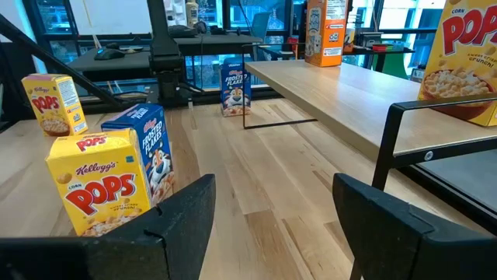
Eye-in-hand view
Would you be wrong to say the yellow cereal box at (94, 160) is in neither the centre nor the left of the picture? yes
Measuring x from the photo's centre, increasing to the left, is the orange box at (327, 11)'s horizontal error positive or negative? negative
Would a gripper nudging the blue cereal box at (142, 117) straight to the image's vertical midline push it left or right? right
